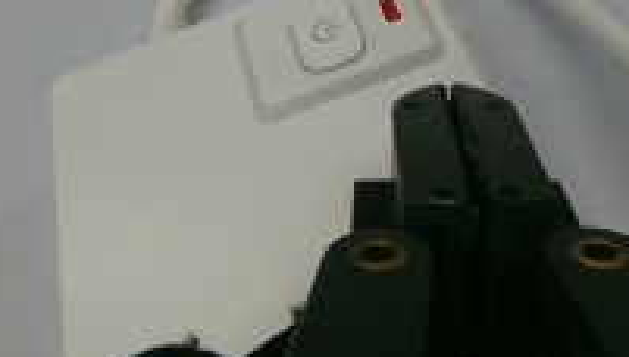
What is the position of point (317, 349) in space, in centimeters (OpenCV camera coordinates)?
(0.1, 1.4, 6.1)

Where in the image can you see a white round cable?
(605, 39)

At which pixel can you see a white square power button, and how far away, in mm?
(333, 39), 133 mm

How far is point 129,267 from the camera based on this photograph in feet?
0.413

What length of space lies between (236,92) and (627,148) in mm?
81

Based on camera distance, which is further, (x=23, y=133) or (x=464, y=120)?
(x=23, y=133)

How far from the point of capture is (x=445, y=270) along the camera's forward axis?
0.077 m

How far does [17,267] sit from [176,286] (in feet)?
0.192

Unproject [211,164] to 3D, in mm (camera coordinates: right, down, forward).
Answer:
(-19, -3, 130)

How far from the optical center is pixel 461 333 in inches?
3.12

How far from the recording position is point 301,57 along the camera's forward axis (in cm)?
13.3

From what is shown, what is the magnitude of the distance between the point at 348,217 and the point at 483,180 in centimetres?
3.7

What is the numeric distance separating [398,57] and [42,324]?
9.4cm

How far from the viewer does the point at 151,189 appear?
132 millimetres

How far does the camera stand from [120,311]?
0.122m

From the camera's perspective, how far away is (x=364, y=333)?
6.2cm

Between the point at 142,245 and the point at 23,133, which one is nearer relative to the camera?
the point at 142,245

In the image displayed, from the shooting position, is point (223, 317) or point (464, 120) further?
point (223, 317)

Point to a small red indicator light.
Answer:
(389, 10)

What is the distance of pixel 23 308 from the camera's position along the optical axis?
15.7cm
